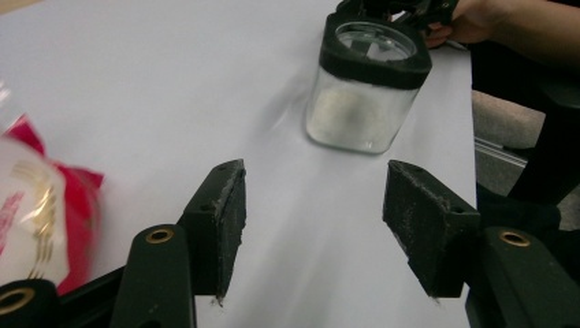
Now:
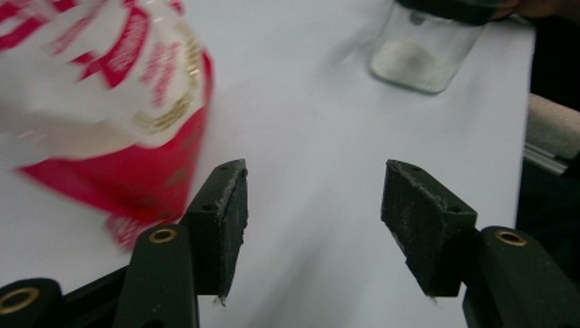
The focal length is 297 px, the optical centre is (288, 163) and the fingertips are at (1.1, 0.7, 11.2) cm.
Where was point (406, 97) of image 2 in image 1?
[350, 161]
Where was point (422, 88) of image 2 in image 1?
[364, 150]
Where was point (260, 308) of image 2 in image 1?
out of view
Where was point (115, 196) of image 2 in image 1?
out of view
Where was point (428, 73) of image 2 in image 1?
[369, 132]
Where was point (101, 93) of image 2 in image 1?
out of view
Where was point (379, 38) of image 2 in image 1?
[311, 98]
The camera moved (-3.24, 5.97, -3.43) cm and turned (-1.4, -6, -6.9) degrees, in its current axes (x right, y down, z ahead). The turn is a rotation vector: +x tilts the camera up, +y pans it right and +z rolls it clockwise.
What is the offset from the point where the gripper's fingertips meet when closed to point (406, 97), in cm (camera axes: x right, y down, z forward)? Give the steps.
Match in image 1: (350, 161)
Lens distortion: small
Corrected for the turn = (350, 161) rotated by (1.4, 6, 6.9) degrees = (383, 163)
Shift in y = 163 − 97 = 66 px
Pixels from centre = 163 − 163 = 0 px
Depth = (focal length × move down − pixels from centre × move ahead) / shift = (297 × 5.97 − 0 × (-3.43)) / 66 = (1773.09 − 0) / 66 = 1773.09 / 66 = 26.9 cm
Right of the camera = (x − centre x) × depth / focal length = (406 − 288) × 26.9 / 297 = 10.7 cm
Down from the camera = (y − centre y) × depth / focal length = (97 − 163) × 26.9 / 297 = -6.0 cm
From the fingertips = (right, down, depth) − fingertips = (10.7, -6.0, 26.9) − (1.1, 0.7, 11.2) = (9.6, -6.7, 15.7) cm
Would the fingertips close on that exact spot? no
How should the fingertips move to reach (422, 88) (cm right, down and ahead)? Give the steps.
Match in image 1: (364, 150)
Lens distortion: small
Corrected for the turn = (364, 150) rotated by (1.4, 6, 6.9) degrees = (400, 154)
Shift in y = 154 − 88 = 66 px
Pixels from centre = 154 − 163 = -9 px
Depth = (focal length × move down − pixels from centre × move ahead) / shift = (297 × 5.97 − (-9) × (-3.43)) / 66 = (1773.09 − 30.87) / 66 = 1742.22 / 66 = 26.4 cm
Right of the camera = (x − centre x) × depth / focal length = (422 − 288) × 26.4 / 297 = 11.9 cm
Down from the camera = (y − centre y) × depth / focal length = (88 − 163) × 26.4 / 297 = -6.7 cm
From the fingertips = (right, down, depth) − fingertips = (11.9, -6.7, 26.4) − (1.1, 0.7, 11.2) = (10.8, -7.4, 15.2) cm
Would the fingertips close on that exact spot? no
